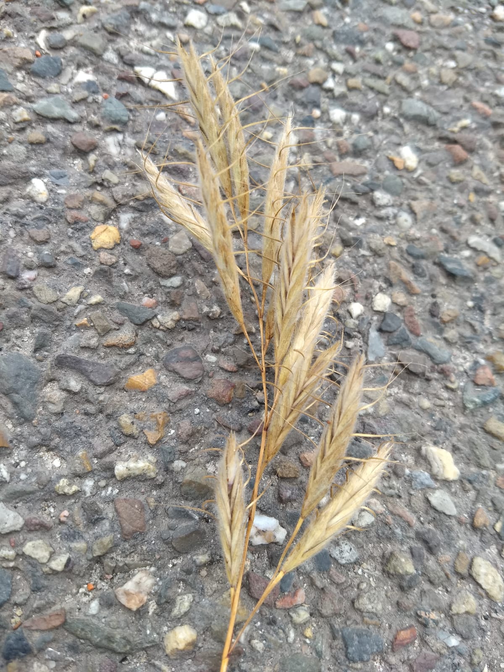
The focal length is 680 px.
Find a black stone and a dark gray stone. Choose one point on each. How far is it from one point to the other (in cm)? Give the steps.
Black stone: pixel (89, 369), depth ≈ 8.5 cm
Dark gray stone: pixel (108, 636), depth ≈ 7.4 cm
Offset across the image ≈ 2.9 cm
Depth offset = 8.5 − 7.4 = 1.1 cm
Total distance = √(offset across the image² + depth offset²) = √(2.9² + 1.1²) = 3.1 cm
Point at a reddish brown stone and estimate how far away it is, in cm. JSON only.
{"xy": [46, 621], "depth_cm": 7.4}
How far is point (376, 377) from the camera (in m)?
0.096
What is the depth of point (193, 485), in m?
0.082
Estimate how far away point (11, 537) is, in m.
0.076
